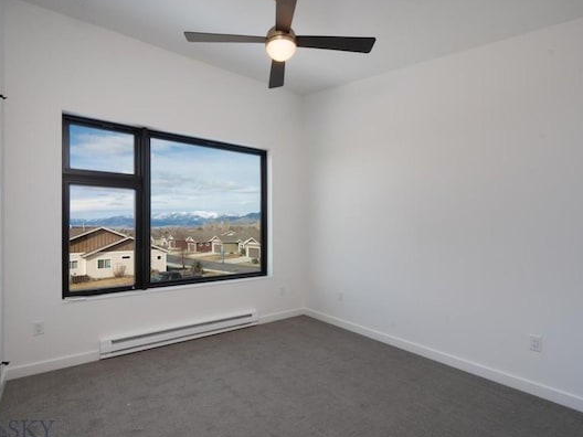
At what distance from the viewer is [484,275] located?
10.1 ft

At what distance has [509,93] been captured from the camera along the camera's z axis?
2.95m

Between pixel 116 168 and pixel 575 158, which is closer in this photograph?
pixel 575 158

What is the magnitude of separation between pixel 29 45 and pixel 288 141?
2950mm

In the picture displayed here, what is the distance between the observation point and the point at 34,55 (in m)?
2.67

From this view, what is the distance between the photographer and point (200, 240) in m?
3.97

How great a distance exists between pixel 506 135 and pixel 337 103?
6.59 feet

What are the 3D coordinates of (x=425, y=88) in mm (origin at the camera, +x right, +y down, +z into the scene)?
(1382, -1345, 3499)

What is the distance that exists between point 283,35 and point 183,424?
261cm

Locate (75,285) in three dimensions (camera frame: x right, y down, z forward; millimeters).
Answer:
(-2057, 636, 2979)

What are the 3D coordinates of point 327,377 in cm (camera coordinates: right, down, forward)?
(30, 139, 283)

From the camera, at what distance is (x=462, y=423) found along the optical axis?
228 cm

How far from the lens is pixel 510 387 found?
2.83 metres

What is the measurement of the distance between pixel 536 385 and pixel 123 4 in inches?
181

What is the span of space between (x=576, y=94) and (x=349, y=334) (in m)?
3.07

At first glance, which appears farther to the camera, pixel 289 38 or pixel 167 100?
pixel 167 100

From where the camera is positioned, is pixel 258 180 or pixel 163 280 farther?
pixel 258 180

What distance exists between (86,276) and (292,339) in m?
2.25

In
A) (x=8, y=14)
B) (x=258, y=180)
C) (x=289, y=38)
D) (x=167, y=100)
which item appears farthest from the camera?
(x=258, y=180)

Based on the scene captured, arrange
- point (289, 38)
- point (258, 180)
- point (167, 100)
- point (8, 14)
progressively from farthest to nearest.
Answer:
point (258, 180) > point (167, 100) > point (8, 14) > point (289, 38)

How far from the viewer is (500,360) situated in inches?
116

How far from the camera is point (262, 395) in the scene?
8.20 feet

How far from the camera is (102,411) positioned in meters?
2.18
